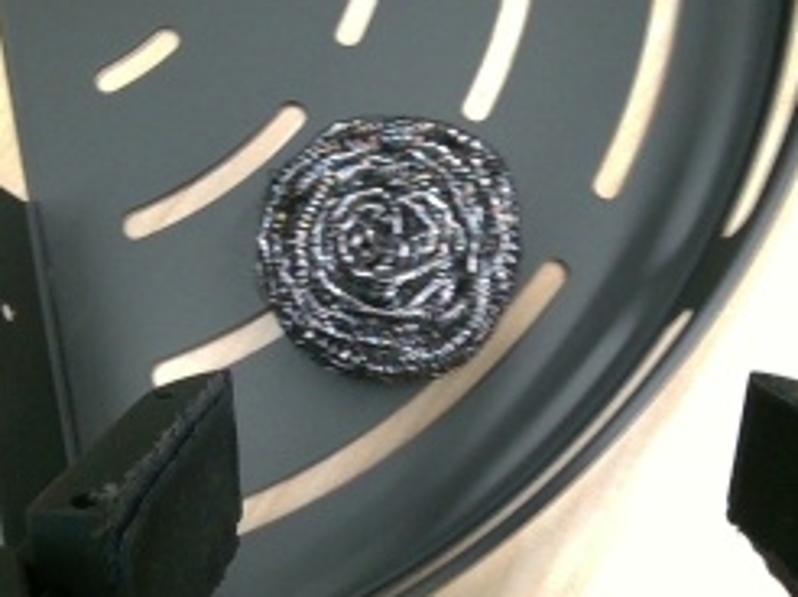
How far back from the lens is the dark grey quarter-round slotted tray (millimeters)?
From the look of it, the dark grey quarter-round slotted tray is 191 millimetres from the camera.
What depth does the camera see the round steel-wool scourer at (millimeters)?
In this image, the depth of the round steel-wool scourer is roughly 142 millimetres.
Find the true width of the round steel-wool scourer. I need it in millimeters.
To grasp the round steel-wool scourer, the gripper must open about 55 millimetres.
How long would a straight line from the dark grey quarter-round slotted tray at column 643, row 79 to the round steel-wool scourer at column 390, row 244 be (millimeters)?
The actual distance between the dark grey quarter-round slotted tray and the round steel-wool scourer is close to 98 millimetres.
